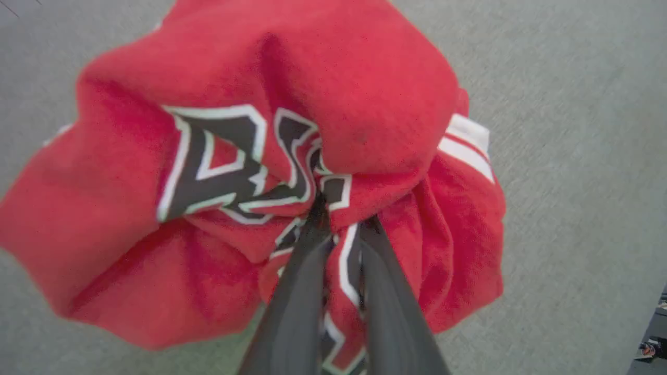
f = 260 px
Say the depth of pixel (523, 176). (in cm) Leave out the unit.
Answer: 14.8
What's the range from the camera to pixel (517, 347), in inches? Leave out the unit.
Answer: 5.0
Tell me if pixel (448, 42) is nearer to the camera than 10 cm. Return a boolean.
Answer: false
